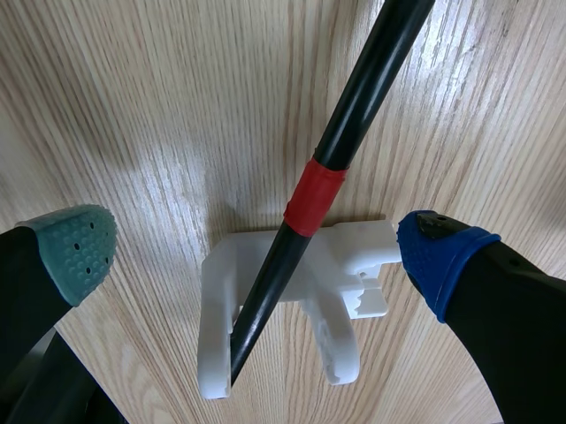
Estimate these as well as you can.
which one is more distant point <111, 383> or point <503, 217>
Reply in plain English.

Of point <111, 383> and point <503, 217>, the one with the larger depth is point <111, 383>.

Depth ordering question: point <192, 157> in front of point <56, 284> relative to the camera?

no

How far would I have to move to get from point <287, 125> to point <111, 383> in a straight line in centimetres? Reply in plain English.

The distance of point <287, 125> from point <111, 383> is about 21.6 cm.

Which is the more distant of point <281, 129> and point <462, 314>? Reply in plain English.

Of point <281, 129> and point <462, 314>, the more remote from the camera is point <281, 129>.

